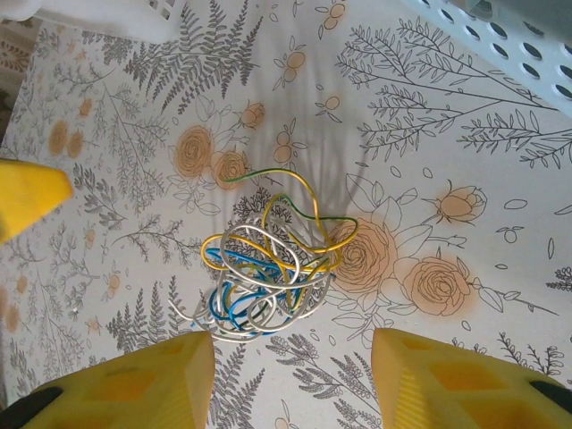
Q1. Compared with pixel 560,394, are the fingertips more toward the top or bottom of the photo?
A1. top

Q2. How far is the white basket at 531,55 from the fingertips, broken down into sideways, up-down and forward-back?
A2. right: 9 centimeters, then up: 7 centimeters, then forward: 7 centimeters

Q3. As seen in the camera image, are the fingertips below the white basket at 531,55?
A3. yes

